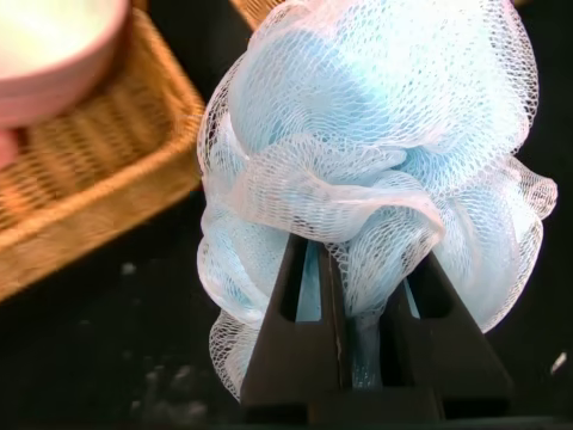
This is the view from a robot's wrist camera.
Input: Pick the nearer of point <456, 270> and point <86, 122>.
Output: Point <456, 270>
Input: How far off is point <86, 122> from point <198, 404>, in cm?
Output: About 19.8 centimetres
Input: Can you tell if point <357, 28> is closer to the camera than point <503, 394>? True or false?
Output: False
